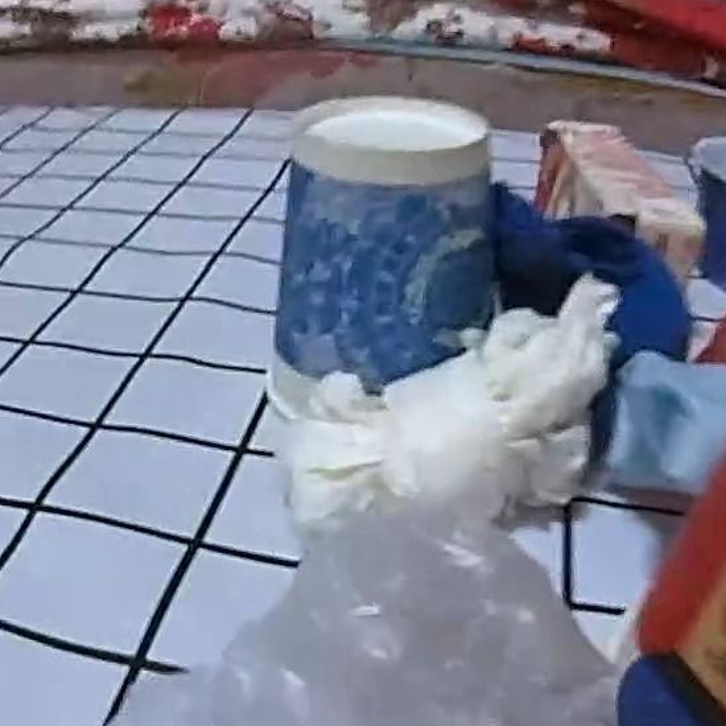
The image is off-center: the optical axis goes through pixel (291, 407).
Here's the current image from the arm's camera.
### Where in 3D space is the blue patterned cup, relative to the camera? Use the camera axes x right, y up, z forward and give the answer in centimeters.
2.9, 5.1, 20.1

